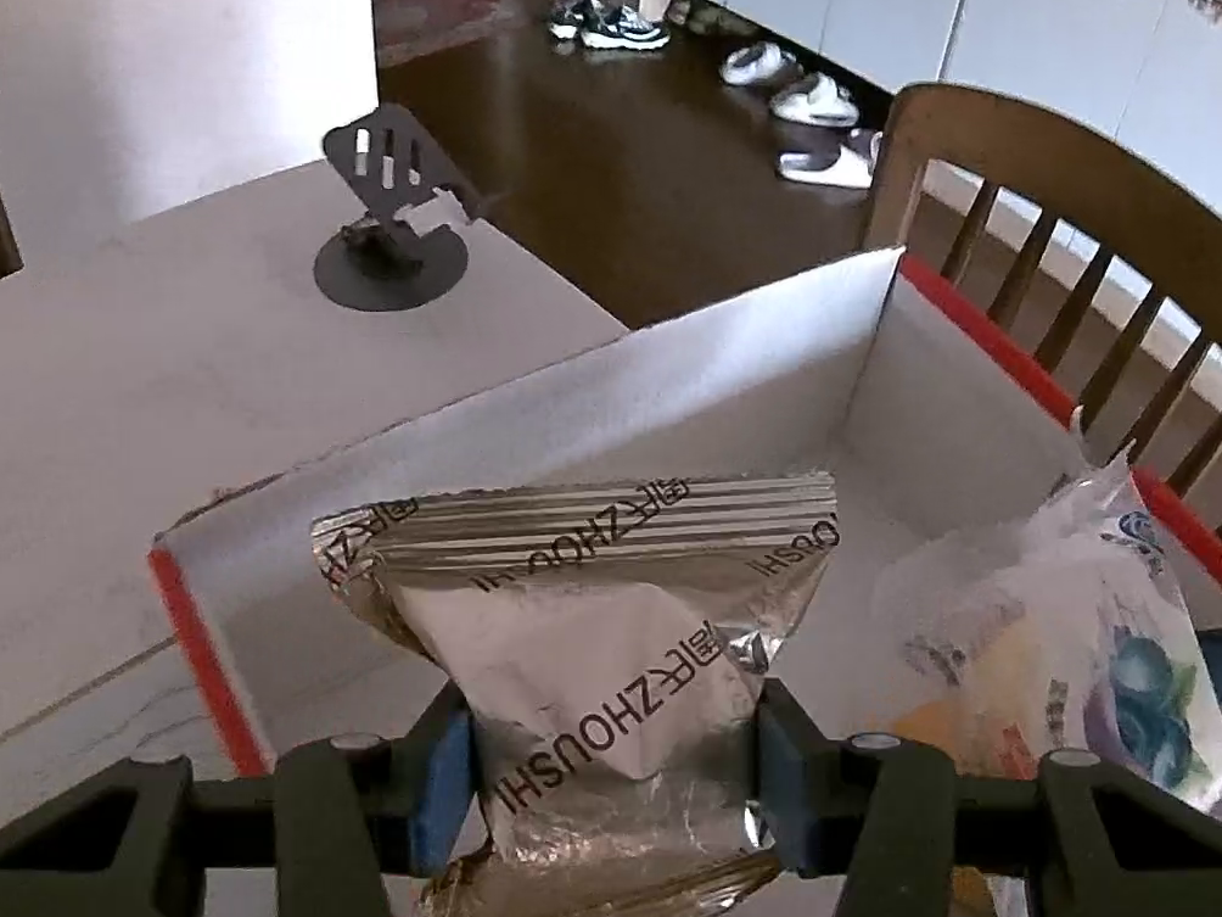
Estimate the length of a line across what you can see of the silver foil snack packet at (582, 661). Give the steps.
Real size ≈ 6.0 cm
Edge pixels: (572, 486), (596, 894)
Apparent size = √((596 - 572)² + (894 - 486)²) = 409 px
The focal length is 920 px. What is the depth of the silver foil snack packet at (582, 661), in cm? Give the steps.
Distance from the camera = focal length × real size / apparent size = 920 × 6.0 / 409 = 13.5 cm
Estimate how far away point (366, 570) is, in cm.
12.8
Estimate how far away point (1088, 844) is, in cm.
7.3
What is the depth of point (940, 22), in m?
1.640
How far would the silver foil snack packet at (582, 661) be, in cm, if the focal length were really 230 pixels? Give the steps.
Distance from the camera = focal length × real size / apparent size = 230 × 6.0 / 409 = 3.4 cm
